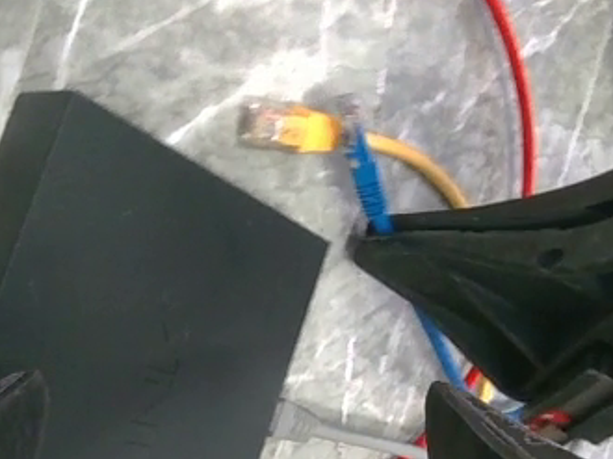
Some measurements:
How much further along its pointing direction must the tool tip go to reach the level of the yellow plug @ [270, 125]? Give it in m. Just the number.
0.107
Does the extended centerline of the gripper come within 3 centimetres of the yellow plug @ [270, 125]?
yes
